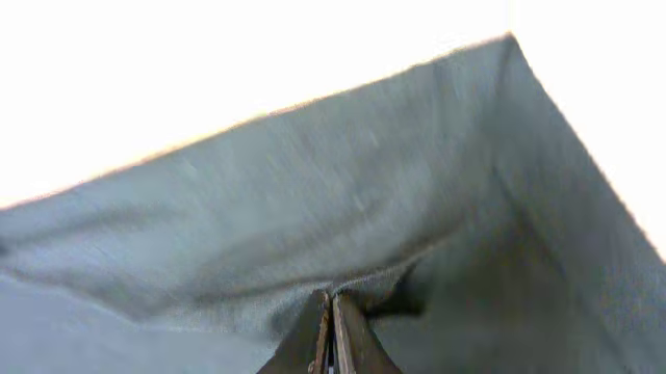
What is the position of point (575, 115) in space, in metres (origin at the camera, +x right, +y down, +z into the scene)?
(0.085, -0.024, 0.115)

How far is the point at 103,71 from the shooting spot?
8.44 inches

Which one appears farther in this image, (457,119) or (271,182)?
(271,182)

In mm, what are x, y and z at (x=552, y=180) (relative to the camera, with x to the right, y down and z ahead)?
(79, -2, 119)

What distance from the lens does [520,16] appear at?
125 mm

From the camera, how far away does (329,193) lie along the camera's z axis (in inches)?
5.89

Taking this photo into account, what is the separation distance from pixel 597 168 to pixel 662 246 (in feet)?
0.094

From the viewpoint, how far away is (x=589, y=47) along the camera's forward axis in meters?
0.115

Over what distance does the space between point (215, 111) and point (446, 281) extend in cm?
13.7

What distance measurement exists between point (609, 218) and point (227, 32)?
187 mm

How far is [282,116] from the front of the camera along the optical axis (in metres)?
0.160

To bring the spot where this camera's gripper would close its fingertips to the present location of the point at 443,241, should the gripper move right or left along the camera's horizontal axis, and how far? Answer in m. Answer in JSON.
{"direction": "right", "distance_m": 0.045}

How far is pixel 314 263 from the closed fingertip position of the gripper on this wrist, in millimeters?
55

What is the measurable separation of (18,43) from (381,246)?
0.313 metres

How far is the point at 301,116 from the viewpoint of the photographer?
6.15 inches

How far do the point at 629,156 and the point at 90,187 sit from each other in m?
0.258

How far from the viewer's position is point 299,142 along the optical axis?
156 mm

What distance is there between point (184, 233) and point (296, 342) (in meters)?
0.131

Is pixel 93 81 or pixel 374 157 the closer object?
pixel 374 157

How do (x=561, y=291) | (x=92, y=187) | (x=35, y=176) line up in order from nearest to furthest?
(x=561, y=291) < (x=92, y=187) < (x=35, y=176)

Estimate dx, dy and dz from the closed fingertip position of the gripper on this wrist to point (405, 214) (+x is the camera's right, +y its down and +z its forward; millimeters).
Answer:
(31, -23, 43)

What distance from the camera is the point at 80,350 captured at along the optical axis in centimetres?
19.4

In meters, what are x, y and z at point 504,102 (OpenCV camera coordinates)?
(0.066, -0.032, 0.127)

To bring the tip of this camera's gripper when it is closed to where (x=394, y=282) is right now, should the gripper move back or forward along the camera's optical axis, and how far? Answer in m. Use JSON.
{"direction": "forward", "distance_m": 0.042}

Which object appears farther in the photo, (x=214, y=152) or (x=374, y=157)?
(x=214, y=152)

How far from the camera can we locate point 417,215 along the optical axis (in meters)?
0.137

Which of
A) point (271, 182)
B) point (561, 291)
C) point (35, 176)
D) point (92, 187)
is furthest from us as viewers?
point (35, 176)
